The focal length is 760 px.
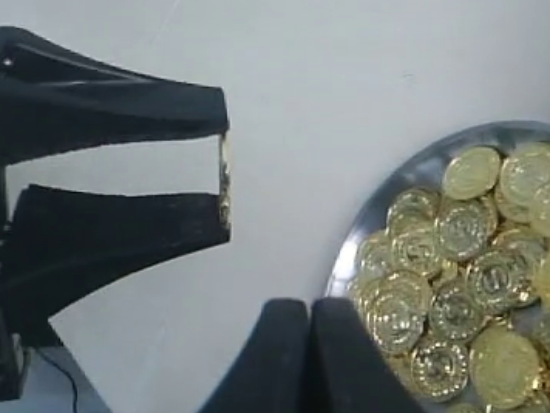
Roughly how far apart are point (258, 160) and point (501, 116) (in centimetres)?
22.7

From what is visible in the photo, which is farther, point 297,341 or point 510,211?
point 510,211

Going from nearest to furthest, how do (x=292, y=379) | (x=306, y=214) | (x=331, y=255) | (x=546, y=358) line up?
(x=292, y=379) → (x=546, y=358) → (x=331, y=255) → (x=306, y=214)

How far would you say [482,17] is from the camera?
18.67 inches

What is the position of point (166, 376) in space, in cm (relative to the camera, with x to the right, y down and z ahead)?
(-8.0, 12.5, 58.4)

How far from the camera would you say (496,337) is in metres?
0.37

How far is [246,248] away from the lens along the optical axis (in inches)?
22.50

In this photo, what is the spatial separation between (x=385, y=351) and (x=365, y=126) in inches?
6.70

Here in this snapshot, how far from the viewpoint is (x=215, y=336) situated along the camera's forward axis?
556mm

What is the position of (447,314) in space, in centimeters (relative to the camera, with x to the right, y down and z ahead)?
(8.8, 5.5, 39.3)

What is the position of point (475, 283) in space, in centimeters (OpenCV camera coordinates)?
(10.1, 3.9, 38.7)

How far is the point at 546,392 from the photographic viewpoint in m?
0.34

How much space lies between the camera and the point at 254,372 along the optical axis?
0.306ft

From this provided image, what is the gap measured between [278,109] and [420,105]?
0.517 feet

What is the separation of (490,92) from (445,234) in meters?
0.10

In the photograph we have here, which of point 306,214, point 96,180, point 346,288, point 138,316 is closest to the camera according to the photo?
point 346,288

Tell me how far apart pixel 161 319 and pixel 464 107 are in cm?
30.2

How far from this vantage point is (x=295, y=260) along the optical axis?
52.1 centimetres

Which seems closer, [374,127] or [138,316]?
[374,127]

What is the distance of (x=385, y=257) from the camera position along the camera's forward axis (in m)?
0.44

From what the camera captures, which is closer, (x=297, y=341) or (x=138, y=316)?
(x=297, y=341)

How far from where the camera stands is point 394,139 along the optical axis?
492mm

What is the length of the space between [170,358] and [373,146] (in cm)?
22.6
